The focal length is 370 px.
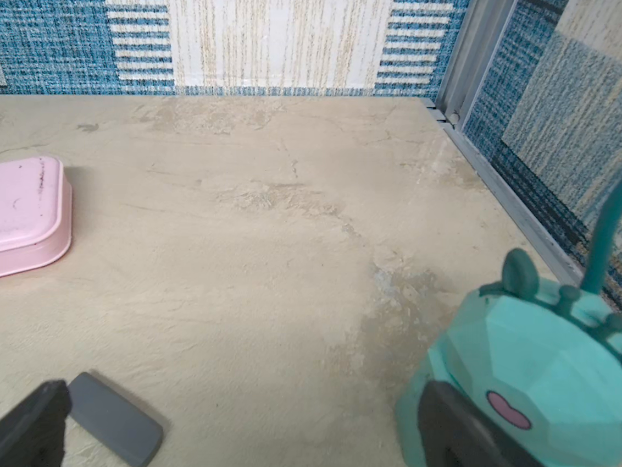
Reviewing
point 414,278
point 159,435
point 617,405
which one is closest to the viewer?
point 617,405

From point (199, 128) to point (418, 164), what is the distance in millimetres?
219

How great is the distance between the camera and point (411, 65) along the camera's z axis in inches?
18.98

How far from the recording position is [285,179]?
33.0cm

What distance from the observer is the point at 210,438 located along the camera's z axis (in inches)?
7.27

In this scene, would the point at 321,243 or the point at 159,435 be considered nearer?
the point at 159,435

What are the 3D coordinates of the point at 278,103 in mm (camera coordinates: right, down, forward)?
(-39, -142, 421)

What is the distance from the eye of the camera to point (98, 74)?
1.343ft

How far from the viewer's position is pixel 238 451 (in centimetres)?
18.4

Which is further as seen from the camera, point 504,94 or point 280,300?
point 504,94

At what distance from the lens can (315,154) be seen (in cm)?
36.3

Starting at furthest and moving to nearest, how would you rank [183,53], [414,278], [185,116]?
[183,53] → [185,116] → [414,278]

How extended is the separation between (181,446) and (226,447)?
2.2 cm

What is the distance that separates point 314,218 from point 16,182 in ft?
0.736

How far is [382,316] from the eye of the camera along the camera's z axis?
0.250m

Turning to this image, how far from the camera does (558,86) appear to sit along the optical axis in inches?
14.61

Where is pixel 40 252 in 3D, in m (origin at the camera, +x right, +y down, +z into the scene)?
(-0.177, 0.013, 0.217)

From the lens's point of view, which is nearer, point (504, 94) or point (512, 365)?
point (512, 365)

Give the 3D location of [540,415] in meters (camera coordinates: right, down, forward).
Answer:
(0.068, 0.051, 0.134)

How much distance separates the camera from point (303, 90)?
474mm

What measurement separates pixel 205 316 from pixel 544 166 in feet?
1.136

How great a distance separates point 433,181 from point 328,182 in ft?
0.314

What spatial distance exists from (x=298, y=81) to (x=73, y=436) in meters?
0.414
